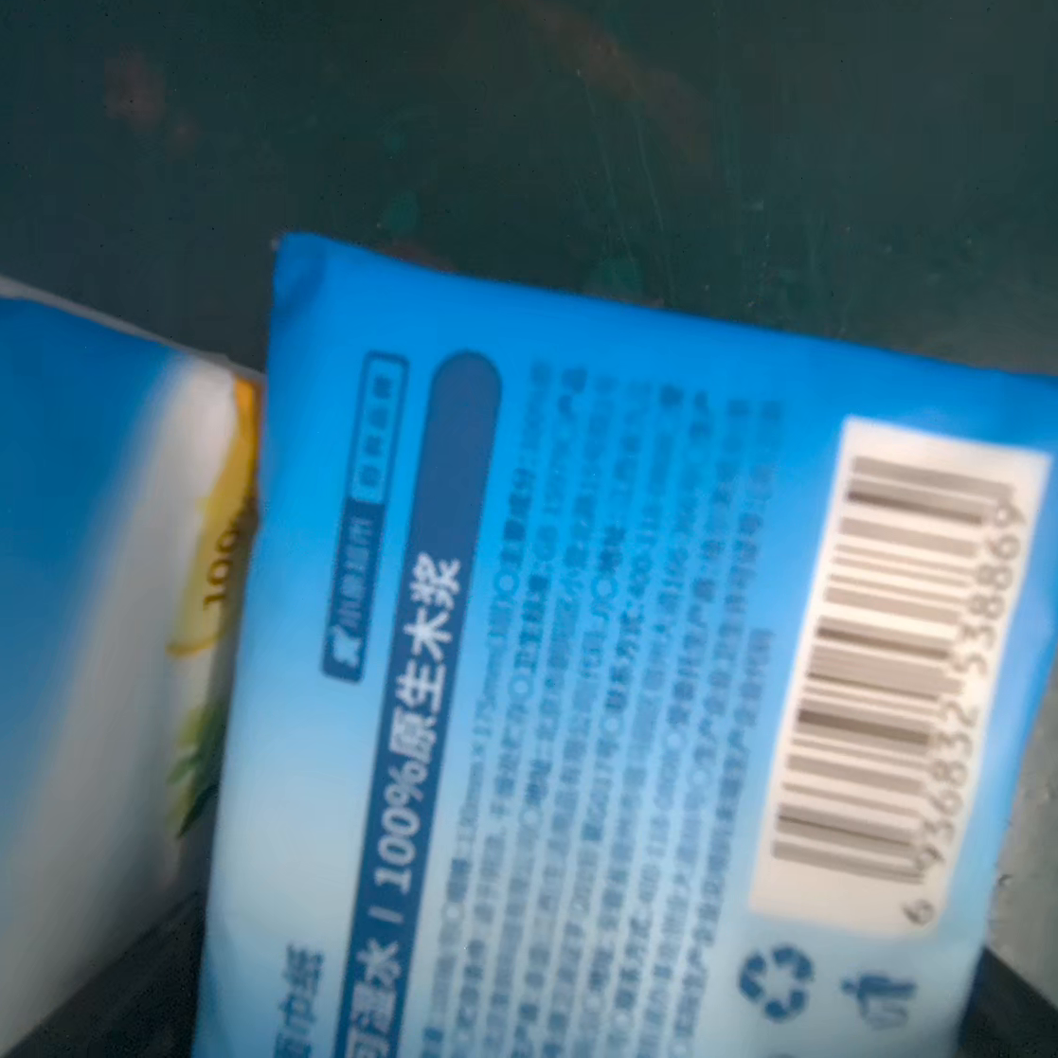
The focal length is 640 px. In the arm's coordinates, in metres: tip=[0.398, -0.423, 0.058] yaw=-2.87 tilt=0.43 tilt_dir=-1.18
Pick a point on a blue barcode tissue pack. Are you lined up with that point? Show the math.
Blue barcode tissue pack: pixel (635, 612)
Where the gripper would land: (550, 880)
Offset right in the picture ~ 0.010 m
Offset up in the picture ~ 0.043 m
Picture right, in the arm's axes = (cos(yaw), sin(yaw)) = (cos(-2.87), sin(-2.87)) = (-0.963, -0.268)
Picture up, in the arm's axes = (-sin(yaw), cos(yaw)) = (0.268, -0.963)
Move = offset right * picture right + offset up * picture up = 0.010 * (-0.963, -0.268) + 0.043 * (0.268, -0.963) = (0.002, -0.044) m
Target = tip + move = (0.398, -0.423) + (0.002, -0.044) = (0.400, -0.467) m
Distance to move = sqrt(0.002**2 + (-0.044)**2) = 0.044 m
Lined up (within 0.02 m)? 0.044 >= 0.02, so no
